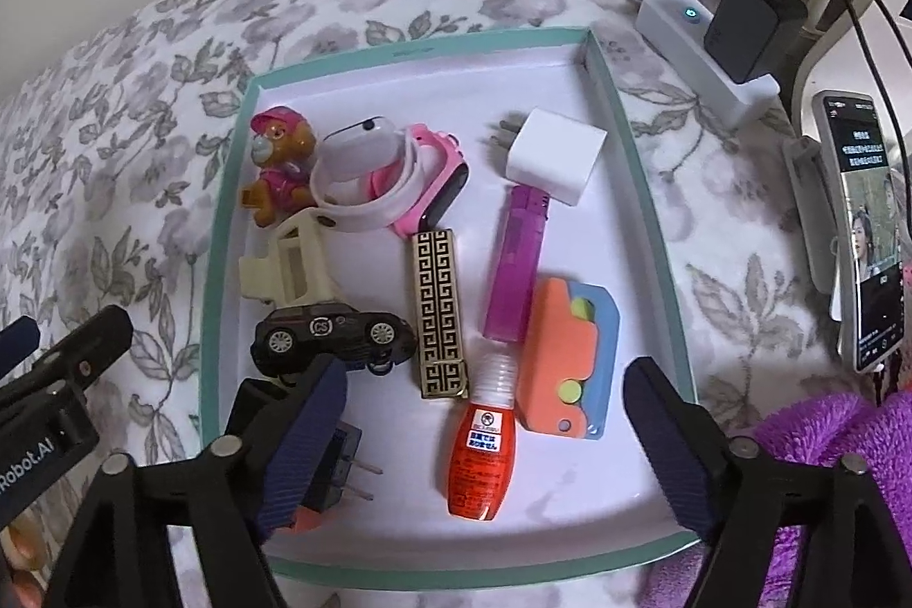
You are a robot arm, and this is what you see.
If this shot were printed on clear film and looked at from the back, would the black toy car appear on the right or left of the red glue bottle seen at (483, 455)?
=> right
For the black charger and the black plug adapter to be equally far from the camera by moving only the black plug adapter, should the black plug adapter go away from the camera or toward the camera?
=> away from the camera
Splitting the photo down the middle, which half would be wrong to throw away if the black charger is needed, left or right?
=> right
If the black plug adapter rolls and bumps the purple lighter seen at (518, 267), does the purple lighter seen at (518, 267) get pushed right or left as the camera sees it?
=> right
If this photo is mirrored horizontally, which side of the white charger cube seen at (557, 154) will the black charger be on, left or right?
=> left
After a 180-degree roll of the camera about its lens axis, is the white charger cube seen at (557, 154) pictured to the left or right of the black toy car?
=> left
